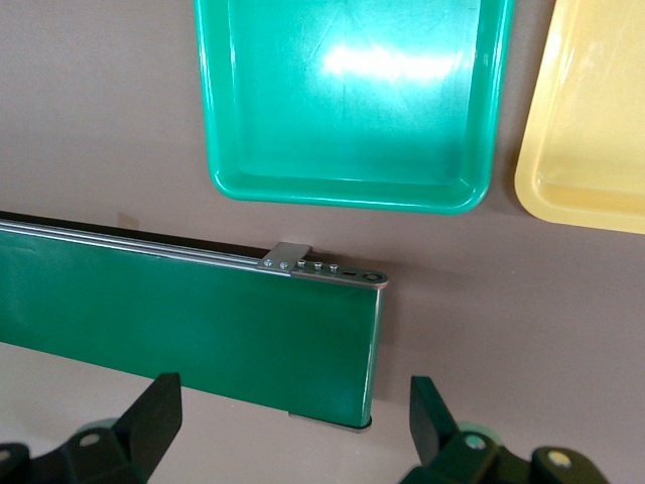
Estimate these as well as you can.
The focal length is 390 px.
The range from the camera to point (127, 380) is 542 millimetres.
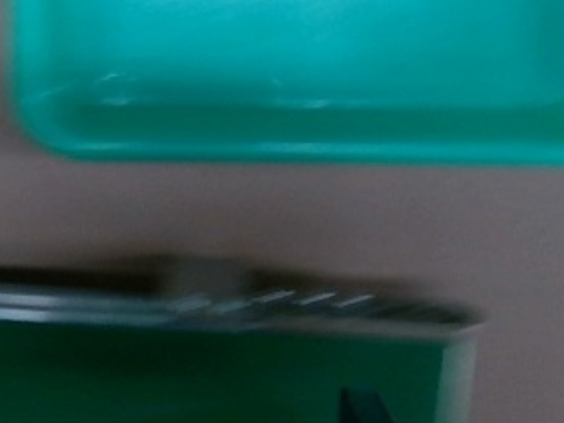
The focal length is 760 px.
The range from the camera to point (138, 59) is 314 millimetres.
